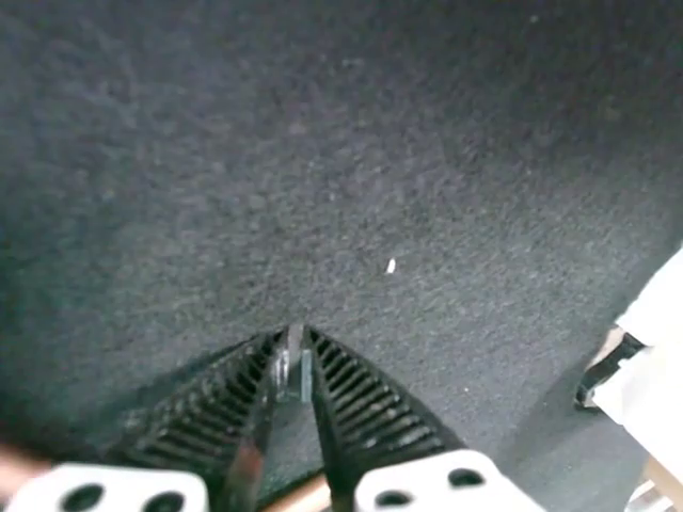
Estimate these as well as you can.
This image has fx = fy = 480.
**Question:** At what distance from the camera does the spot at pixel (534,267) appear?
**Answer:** 17.1 cm

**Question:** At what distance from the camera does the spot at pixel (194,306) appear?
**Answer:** 12.0 cm

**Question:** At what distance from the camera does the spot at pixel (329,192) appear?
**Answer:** 11.9 cm

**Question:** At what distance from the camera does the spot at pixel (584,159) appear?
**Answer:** 15.3 cm

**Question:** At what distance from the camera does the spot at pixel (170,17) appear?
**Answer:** 8.7 cm

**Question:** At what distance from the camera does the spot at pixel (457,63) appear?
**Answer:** 11.6 cm

